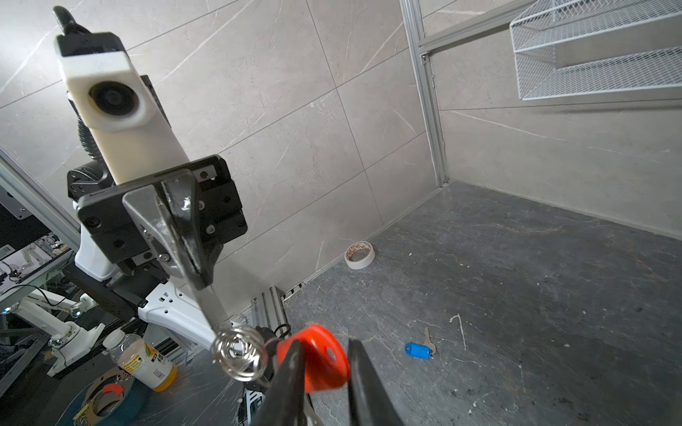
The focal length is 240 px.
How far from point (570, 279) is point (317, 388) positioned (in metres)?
0.586

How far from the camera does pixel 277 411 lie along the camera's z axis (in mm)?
61

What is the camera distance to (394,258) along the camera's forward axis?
26.65 inches

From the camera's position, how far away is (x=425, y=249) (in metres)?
0.656

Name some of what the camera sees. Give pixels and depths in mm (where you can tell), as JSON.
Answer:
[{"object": "dark worktop", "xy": [517, 295], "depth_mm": 465}, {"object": "blue key", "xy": [418, 350], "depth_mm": 458}, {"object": "red key", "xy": [324, 363], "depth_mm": 86}, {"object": "keyring", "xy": [238, 354]}]

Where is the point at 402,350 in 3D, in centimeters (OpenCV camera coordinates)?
(15.2, 25.6, 47.4)

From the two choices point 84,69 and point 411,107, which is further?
point 411,107

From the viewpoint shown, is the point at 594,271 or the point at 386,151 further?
the point at 386,151

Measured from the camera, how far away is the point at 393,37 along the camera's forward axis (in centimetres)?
71.7

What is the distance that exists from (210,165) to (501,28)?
27.34 inches

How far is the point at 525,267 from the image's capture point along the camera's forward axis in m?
0.500

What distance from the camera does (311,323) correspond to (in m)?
0.621

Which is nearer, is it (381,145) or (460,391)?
(460,391)

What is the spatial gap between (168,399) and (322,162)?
727 mm

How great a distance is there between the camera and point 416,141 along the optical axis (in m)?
0.850

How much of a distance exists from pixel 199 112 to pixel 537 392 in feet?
2.715

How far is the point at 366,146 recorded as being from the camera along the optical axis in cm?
78.6

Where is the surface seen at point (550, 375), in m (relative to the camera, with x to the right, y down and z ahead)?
(0.340, 0.228, 0.360)
